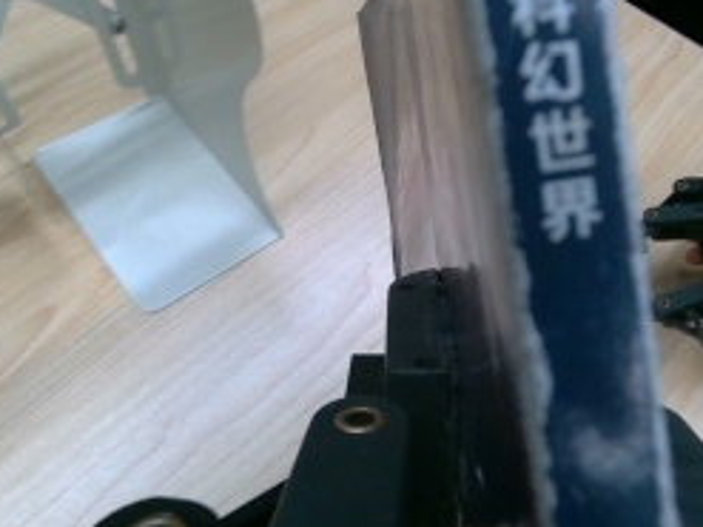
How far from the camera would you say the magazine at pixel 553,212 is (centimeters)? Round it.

roughly 4 cm

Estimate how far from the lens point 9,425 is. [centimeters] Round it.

roughly 30 cm

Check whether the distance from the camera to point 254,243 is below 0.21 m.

no

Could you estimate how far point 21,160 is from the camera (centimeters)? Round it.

roughly 38 cm

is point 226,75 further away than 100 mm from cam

yes

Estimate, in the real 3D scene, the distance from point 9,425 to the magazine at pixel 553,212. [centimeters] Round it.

roughly 32 cm

